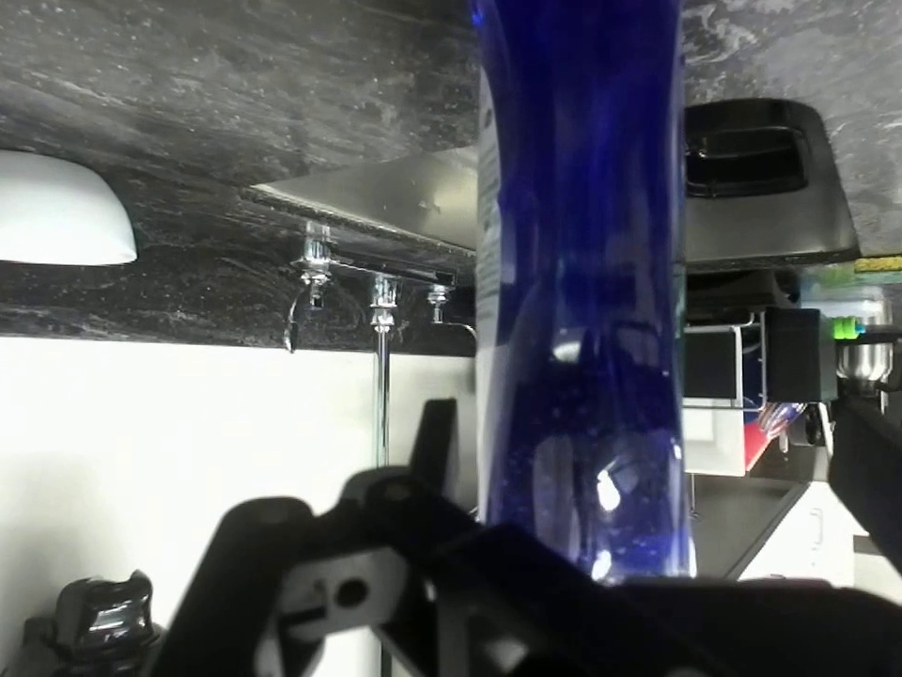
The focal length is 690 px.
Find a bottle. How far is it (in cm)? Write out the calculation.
Position in the image: (583, 175)
Opposite edges: (478, 292), (678, 288)
Apparent size = sqrt((678 - 478)^2 + (292 - 288)^2) = 200 px
Real size: about 4.8 cm
Depth = focal length * real size / apparent size = 690 * 4.8 / 200 = 16.6 cm
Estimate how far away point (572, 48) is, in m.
0.15
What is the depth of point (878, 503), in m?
0.14
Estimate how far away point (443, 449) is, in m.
0.13
